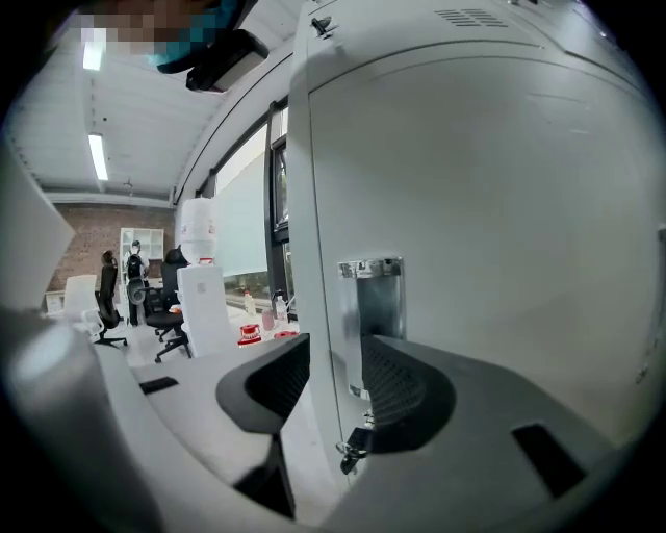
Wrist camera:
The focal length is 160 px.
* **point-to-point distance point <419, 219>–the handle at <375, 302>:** 0.054 m
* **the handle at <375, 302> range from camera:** 0.091 m
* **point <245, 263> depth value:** 1.503 m
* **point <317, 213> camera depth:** 0.110 m
